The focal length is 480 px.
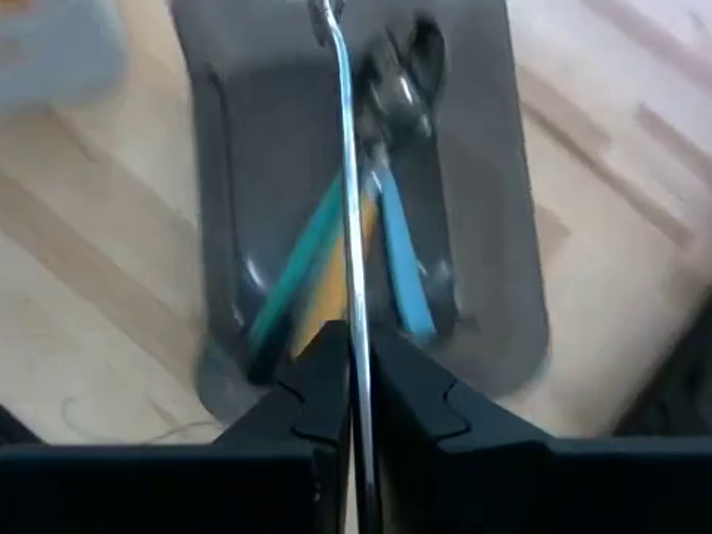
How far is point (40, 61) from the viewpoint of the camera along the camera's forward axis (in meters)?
0.215

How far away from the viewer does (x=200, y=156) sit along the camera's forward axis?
26.6 centimetres

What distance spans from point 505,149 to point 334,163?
0.099 metres

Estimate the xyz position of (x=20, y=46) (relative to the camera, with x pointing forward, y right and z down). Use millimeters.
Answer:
(195, -144, -95)

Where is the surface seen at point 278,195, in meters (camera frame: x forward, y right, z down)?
(0.270, -0.044, -0.040)

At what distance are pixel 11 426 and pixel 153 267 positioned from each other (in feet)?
0.371

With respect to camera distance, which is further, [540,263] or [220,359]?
[540,263]

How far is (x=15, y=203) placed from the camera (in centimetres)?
25.3

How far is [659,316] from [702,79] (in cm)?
14.4

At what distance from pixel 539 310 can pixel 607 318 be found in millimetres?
40

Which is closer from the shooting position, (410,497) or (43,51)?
(410,497)

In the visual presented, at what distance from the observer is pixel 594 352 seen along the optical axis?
11.13 inches

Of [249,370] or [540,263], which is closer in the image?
[249,370]

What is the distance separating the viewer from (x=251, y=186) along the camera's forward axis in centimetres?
26.8

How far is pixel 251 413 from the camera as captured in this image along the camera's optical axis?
66mm

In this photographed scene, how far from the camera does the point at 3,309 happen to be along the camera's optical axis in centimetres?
24.8

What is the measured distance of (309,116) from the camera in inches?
10.82

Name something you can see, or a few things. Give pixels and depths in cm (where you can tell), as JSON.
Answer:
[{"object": "spoon", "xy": [346, 177]}, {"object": "grey utensil tray", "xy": [496, 223], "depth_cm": 28.2}]
